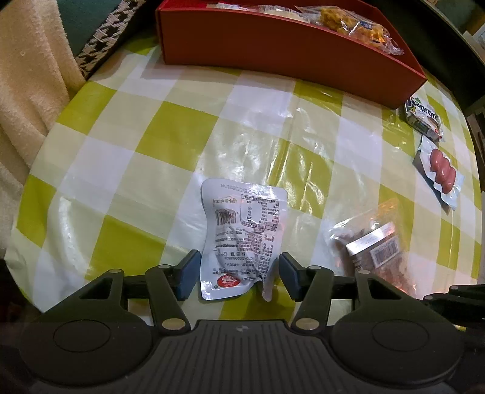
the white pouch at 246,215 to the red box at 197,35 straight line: 16.8 cm.
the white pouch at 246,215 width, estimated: 5.5 cm.
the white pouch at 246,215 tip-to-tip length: 8.3 cm.
